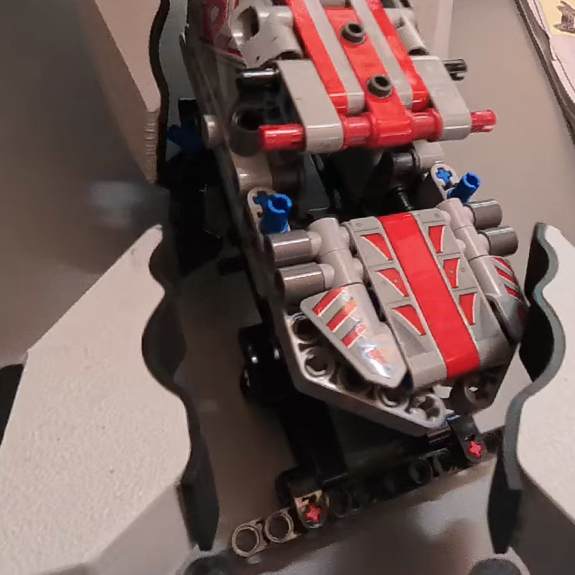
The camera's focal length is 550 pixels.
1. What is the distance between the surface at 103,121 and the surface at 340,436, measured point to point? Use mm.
About 157 millimeters apart.
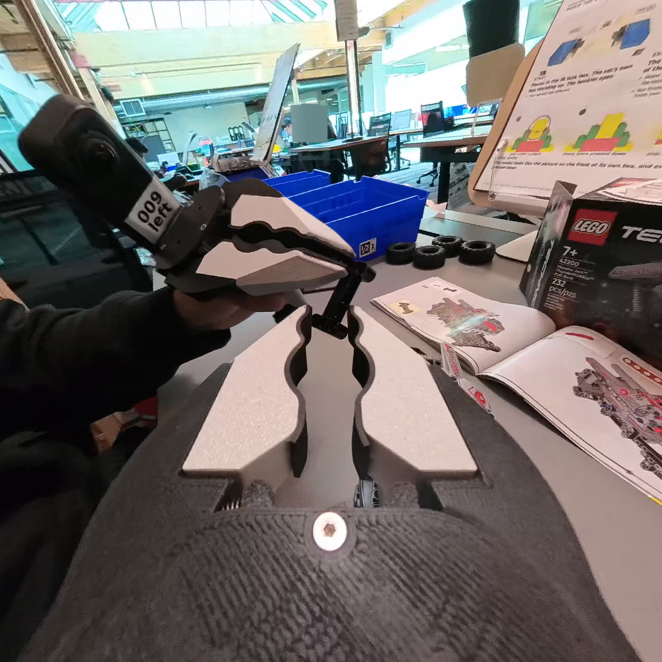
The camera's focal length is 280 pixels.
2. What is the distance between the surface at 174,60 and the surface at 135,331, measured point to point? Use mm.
About 7062 millimeters apart.
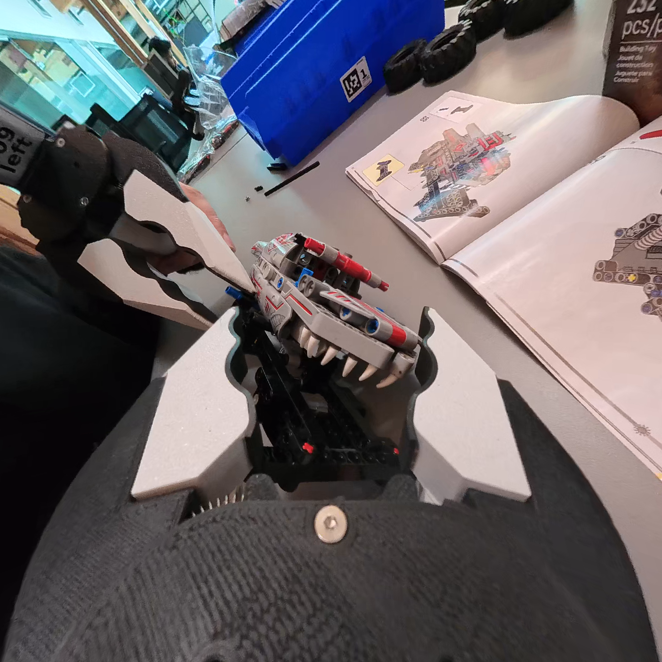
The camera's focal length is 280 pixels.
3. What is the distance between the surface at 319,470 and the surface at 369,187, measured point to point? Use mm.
About 257 millimeters apart.
